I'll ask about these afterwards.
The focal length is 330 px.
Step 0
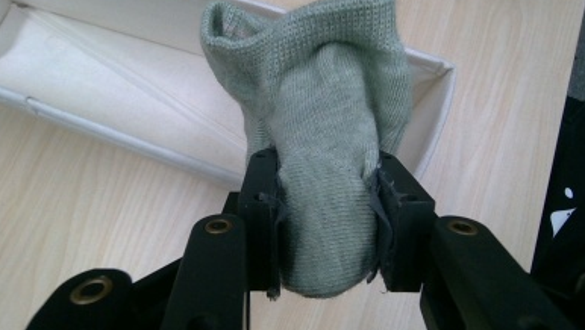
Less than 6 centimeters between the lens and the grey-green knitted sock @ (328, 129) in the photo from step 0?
nope
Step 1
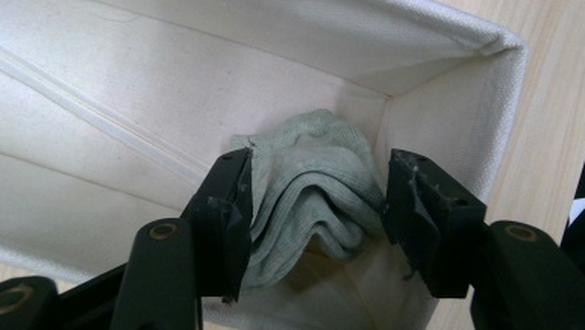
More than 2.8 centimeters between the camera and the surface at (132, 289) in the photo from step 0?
yep
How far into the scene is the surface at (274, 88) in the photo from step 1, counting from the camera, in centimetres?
Roughly 18 centimeters from the viewpoint.
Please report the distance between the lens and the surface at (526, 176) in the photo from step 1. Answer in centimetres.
20 centimeters or so.
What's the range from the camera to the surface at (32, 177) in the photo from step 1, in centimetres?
Around 18 centimeters.
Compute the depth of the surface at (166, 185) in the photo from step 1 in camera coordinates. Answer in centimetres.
19 centimeters.
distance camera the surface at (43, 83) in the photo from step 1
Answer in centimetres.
It's 18 centimeters away.
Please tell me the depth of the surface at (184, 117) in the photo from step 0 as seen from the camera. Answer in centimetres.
About 28 centimeters from the camera.
